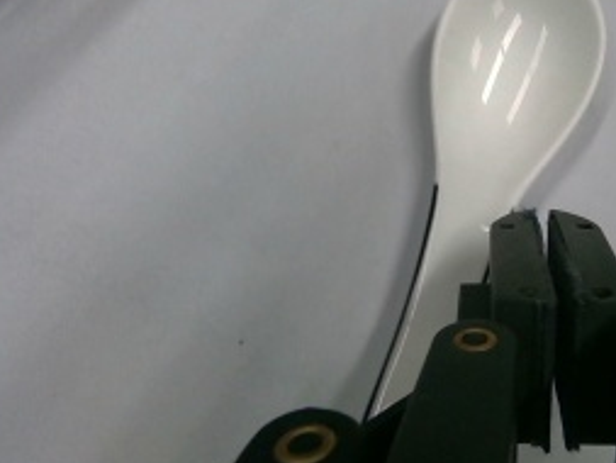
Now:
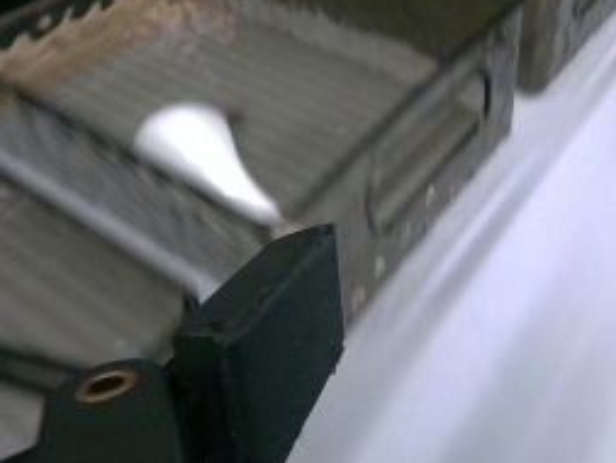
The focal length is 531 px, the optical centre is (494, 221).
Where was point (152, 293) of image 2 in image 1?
out of view
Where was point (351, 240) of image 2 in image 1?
out of view
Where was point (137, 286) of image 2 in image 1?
out of view
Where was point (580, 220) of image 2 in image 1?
out of view
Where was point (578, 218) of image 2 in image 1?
out of view
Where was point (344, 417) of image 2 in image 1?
out of view
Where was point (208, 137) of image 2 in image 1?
out of view
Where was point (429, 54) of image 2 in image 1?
out of view
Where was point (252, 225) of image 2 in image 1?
out of view
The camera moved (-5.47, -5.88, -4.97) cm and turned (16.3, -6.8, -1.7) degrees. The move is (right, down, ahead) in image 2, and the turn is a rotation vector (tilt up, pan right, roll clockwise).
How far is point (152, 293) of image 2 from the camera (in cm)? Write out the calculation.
Same point in image 1: out of view, so can't triangulate
Depth by eye ≈ 21.1 cm
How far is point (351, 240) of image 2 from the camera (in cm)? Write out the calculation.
Same point in image 1: out of view, so can't triangulate
Depth by eye ≈ 18.0 cm
